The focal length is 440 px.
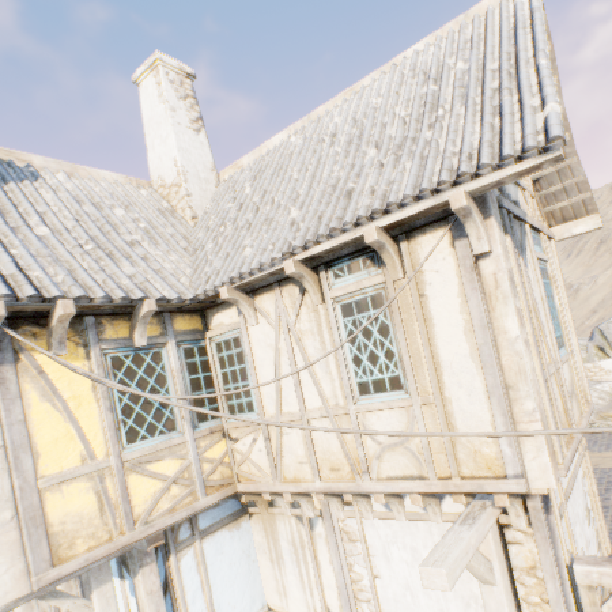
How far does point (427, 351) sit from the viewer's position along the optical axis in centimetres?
462

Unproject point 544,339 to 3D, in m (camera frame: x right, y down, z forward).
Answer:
(2.82, 0.40, 4.91)

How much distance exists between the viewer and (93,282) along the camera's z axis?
5509 millimetres

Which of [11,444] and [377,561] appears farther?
[377,561]

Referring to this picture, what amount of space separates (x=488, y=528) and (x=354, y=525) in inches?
89.0

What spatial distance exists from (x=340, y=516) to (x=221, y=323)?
3.39 m

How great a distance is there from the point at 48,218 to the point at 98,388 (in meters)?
2.67

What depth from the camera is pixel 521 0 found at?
565 centimetres

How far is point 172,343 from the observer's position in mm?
6460

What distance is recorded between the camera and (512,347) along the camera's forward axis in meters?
4.19

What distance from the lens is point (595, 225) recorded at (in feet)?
23.7

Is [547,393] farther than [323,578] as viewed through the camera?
No

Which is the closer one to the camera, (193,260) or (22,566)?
(22,566)

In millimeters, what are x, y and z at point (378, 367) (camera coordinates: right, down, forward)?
(872, 741, 5049)

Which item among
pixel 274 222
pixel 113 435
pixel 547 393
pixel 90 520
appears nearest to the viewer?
pixel 547 393

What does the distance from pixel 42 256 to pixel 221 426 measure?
3265 millimetres

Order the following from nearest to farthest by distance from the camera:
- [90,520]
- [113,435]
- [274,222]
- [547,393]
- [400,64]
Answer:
[547,393]
[90,520]
[113,435]
[274,222]
[400,64]

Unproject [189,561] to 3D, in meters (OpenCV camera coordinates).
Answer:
(-1.73, 3.84, 6.40)

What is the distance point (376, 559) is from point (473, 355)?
3468 mm

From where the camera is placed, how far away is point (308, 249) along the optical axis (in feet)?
17.1

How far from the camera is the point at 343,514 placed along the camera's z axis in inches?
239

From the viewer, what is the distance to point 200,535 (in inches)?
260

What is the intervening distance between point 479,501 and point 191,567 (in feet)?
14.5
